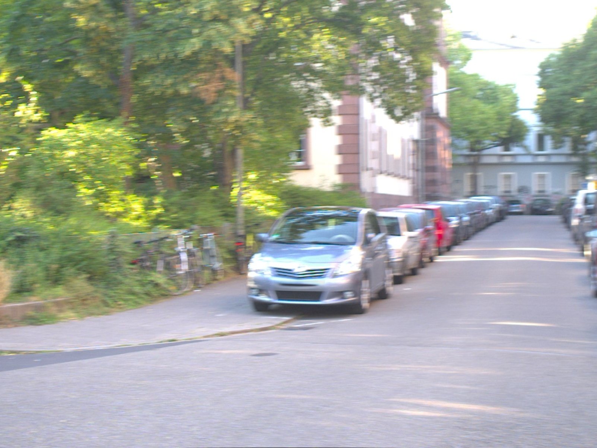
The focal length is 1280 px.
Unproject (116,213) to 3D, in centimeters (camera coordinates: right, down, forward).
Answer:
(-350, -21, 2454)

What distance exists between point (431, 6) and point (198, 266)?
882 centimetres

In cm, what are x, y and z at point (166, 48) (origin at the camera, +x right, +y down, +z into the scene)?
(-248, -328, 2397)

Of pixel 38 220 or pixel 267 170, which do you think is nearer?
pixel 38 220

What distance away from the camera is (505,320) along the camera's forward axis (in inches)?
729

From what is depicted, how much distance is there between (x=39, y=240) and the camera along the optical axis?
19063 mm

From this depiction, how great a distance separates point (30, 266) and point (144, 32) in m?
8.80

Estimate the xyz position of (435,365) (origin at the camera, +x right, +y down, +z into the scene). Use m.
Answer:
(1.41, 1.44, 13.18)

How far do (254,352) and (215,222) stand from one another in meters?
11.6

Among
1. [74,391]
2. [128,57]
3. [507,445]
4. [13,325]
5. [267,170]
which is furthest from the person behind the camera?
[267,170]

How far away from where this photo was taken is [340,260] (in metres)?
19.4

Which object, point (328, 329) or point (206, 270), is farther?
point (206, 270)

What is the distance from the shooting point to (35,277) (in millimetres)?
18154

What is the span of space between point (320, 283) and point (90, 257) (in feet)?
11.6

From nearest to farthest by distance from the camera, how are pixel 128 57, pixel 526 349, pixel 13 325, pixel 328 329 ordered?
pixel 526 349
pixel 13 325
pixel 328 329
pixel 128 57

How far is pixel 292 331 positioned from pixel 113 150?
6919mm

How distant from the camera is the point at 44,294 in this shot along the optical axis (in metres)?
18.3

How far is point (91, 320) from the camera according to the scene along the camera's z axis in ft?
59.0

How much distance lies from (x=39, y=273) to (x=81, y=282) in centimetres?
113

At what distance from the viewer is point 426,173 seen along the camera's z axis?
249 ft

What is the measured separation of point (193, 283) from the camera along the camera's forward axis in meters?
22.3

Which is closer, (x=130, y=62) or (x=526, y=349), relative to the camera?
(x=526, y=349)

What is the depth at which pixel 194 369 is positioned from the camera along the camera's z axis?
13095mm
